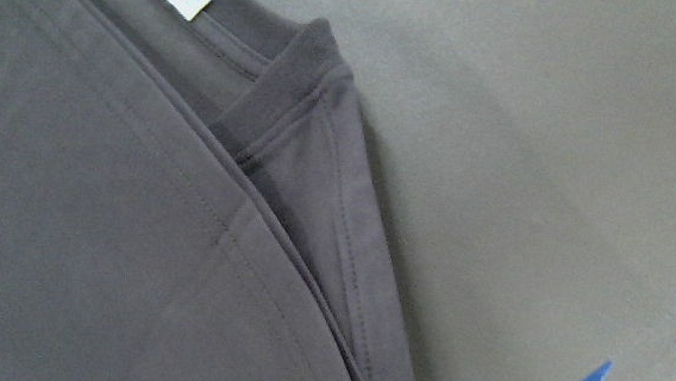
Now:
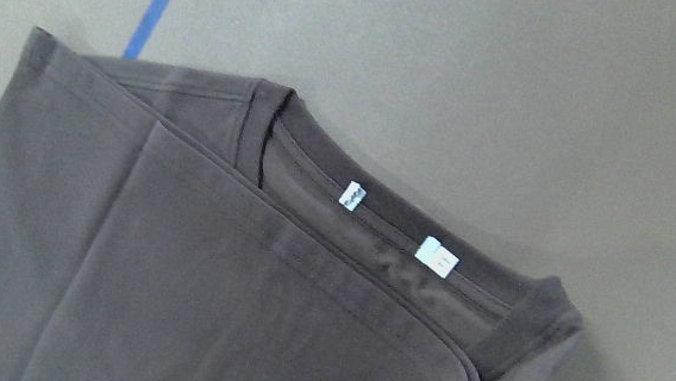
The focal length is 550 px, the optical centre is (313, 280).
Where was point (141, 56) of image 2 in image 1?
out of view
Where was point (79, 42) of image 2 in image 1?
out of view
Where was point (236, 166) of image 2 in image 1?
out of view
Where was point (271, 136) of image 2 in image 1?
out of view
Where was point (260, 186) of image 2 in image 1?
out of view
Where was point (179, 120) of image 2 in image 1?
out of view
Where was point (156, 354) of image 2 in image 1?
out of view
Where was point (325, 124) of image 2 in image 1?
out of view
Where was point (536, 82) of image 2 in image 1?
out of view
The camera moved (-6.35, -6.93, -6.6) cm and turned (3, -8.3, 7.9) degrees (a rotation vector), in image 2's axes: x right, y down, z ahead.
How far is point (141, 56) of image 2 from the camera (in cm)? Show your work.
In image 1: out of view, so can't triangulate
Estimated depth: about 32.3 cm
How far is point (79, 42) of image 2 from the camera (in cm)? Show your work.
In image 1: out of view, so can't triangulate
Estimated depth: about 33.7 cm
